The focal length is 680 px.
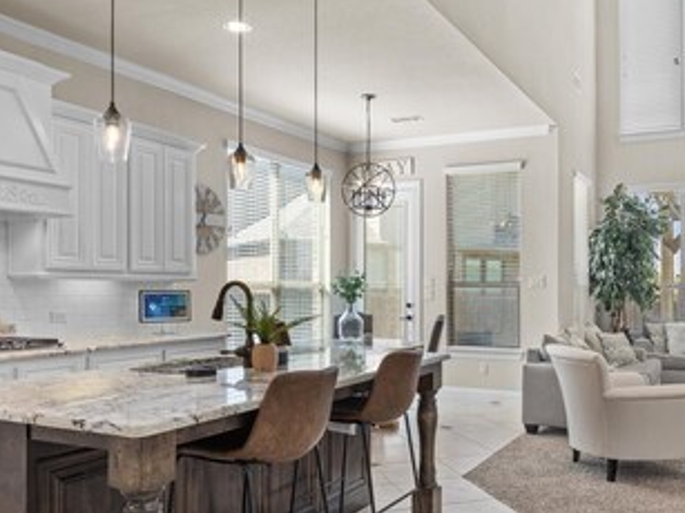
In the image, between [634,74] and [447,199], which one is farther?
[634,74]

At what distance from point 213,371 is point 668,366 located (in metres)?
6.44

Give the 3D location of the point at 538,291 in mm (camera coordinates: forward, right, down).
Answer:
(7505, 2263, 400)

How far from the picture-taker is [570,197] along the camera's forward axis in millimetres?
7802

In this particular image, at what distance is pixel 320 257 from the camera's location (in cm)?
799

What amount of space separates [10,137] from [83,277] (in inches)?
41.8

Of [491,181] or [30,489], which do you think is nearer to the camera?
[30,489]

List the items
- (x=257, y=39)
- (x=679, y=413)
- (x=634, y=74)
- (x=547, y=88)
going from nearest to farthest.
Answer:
1. (x=679, y=413)
2. (x=257, y=39)
3. (x=547, y=88)
4. (x=634, y=74)

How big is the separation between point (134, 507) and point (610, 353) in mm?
5596

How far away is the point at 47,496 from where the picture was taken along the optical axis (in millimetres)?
2186

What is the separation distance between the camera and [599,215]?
9670mm

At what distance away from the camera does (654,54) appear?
9579 millimetres

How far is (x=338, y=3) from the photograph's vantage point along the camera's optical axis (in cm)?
425

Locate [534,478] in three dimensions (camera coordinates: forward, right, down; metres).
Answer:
(4.34, 1.29, 1.49)

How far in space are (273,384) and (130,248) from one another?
334 cm

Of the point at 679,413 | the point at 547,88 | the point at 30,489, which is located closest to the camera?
the point at 30,489

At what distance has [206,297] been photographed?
6262 millimetres

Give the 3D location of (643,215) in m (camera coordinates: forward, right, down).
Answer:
(8.16, 3.81, -0.52)

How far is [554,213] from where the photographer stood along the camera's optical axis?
7.40 meters

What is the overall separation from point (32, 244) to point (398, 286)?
15.2 ft

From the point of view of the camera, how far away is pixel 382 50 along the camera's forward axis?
506 centimetres

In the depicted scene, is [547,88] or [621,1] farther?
[621,1]

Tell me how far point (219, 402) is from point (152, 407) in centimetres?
19
